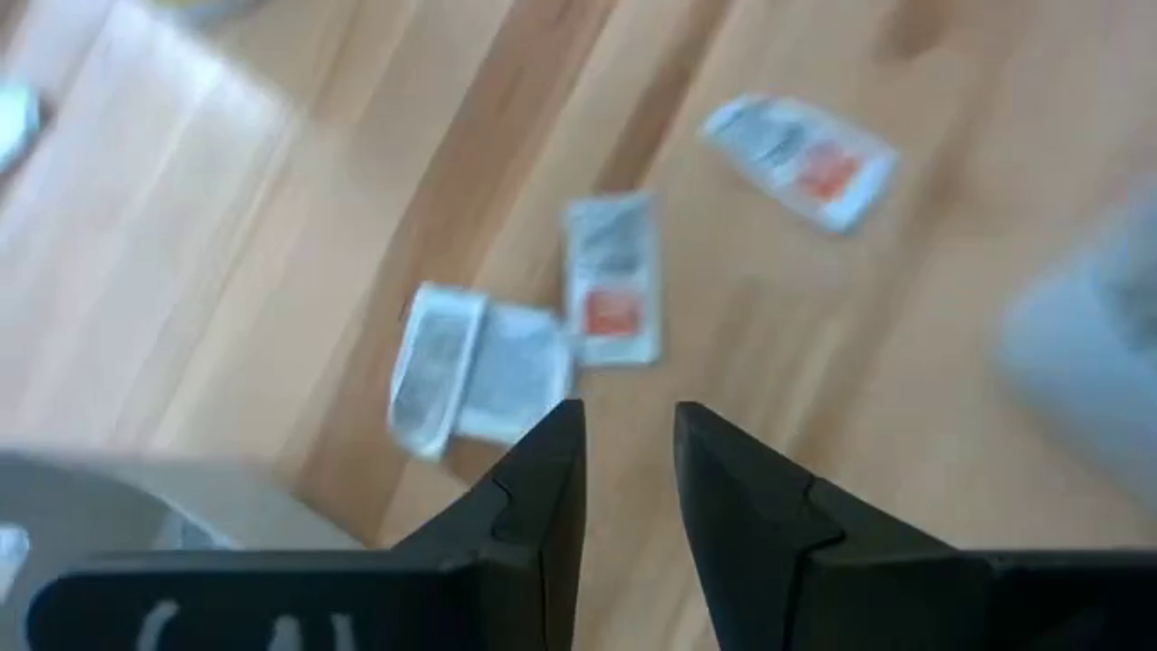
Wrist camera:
Query: wondering how long the printed white packet near (443,324) is
[A] 7 cm
[B] 3 cm
[C] 2 cm
Result: [A] 7 cm
Query: what depth is the printed white packet near (443,324) at
[A] 49 cm
[B] 23 cm
Result: [B] 23 cm
